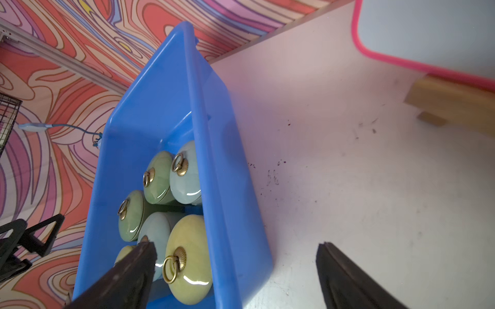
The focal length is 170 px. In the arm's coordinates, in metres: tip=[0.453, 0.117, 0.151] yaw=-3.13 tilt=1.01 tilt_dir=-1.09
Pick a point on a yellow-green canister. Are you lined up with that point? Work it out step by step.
Yellow-green canister: pixel (187, 257)
Where the gripper would land if lowered straight down: (311, 242)
Error right in the picture ≈ -0.101 m
Error up in the picture ≈ -0.013 m
Picture right, in the arm's axes = (cos(yaw), sin(yaw)) = (cos(-3.13), sin(-3.13)) = (-1.000, -0.012)
Picture up, in the arm's axes = (-sin(yaw), cos(yaw)) = (0.012, -1.000)
Move = error right · picture right + error up · picture up = -0.101 · (-1.000, -0.012) + (-0.013) · (0.012, -1.000) = (0.101, 0.014) m
Goal = tip + move = (0.453, 0.117) + (0.101, 0.014) = (0.554, 0.131) m
Length of the move = √(0.101² + 0.014²) = 0.102 m
Lined up (within 0.02 m)? 0.102 ≥ 0.02, so no
